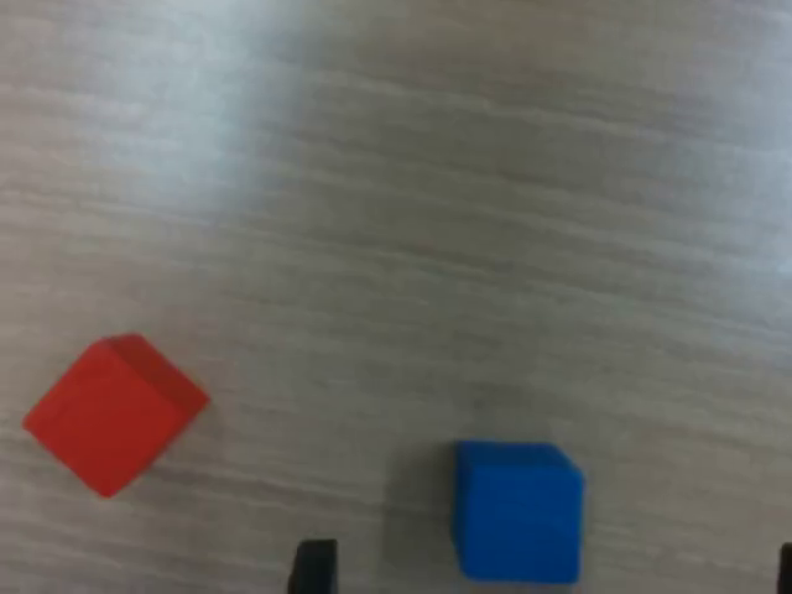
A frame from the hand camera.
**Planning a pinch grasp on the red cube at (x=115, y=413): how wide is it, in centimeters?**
3.3 cm

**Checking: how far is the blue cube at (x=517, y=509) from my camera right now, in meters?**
0.167 m

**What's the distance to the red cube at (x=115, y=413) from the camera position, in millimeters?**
166 mm

